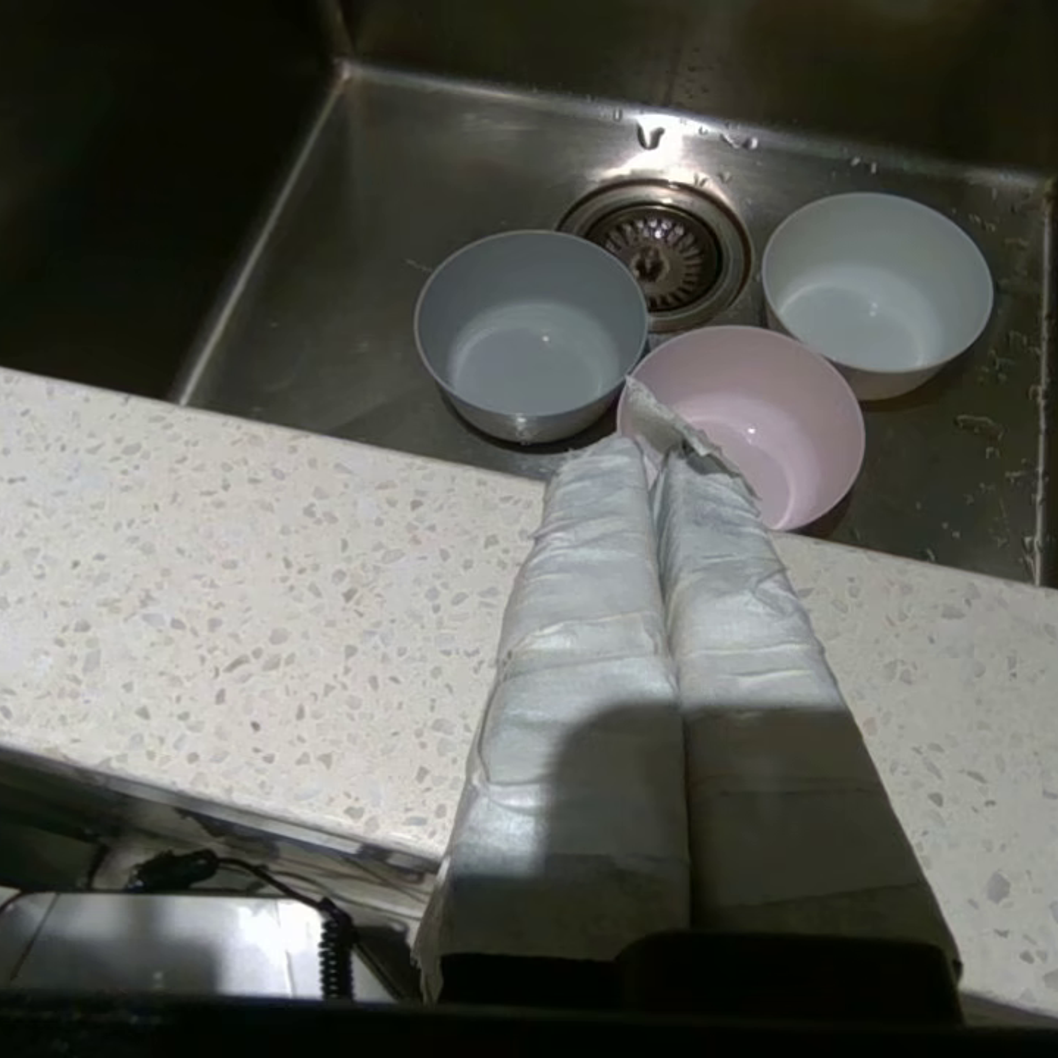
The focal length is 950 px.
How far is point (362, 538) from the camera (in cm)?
22.7
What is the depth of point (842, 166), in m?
0.581
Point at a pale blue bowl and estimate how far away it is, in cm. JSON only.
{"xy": [531, 329], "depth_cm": 53.0}
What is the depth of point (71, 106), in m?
0.410
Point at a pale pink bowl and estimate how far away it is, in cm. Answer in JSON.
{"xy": [763, 418], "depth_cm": 48.9}
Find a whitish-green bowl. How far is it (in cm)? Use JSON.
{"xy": [879, 284], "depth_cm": 53.5}
